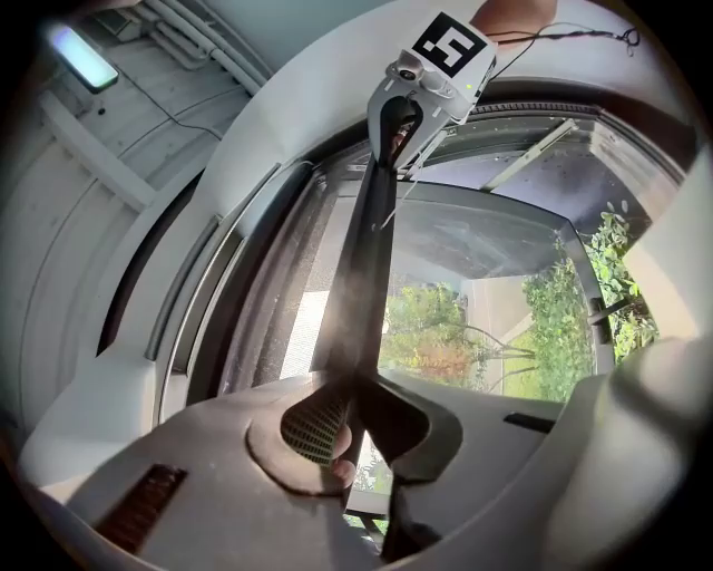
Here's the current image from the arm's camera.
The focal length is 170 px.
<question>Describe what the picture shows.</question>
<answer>A fisheye view shows a gripper with dark jaws in front of a window, another gripper-like device bearing a patterned marker at the top, and green plants outside.</answer>
<question>Need depth of the spot at (367, 268) from the camera. A rough figure will do.</question>
<answer>126 millimeters</answer>
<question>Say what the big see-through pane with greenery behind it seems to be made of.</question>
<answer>Clear glass</answer>
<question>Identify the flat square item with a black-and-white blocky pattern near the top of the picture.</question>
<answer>It is a printed square visual marker, similar to a fiducial tag.</answer>
